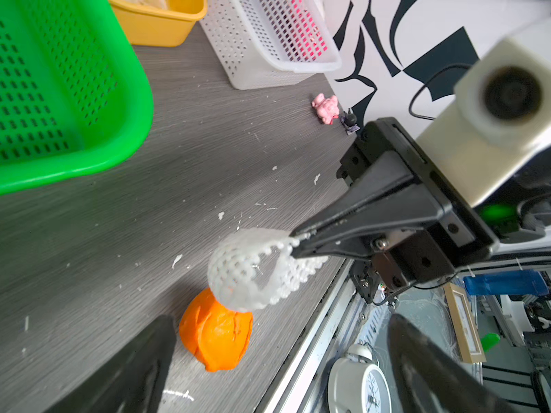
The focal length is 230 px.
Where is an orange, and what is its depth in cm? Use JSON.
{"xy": [215, 329], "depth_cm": 19.3}
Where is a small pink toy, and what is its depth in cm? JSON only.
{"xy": [327, 109], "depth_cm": 52.8}
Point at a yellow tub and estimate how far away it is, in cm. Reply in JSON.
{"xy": [153, 26], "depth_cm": 27.4}
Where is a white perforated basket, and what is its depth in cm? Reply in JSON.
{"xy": [270, 38], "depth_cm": 51.2}
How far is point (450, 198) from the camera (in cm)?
13.6
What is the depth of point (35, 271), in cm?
17.9
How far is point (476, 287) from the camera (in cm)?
81.0
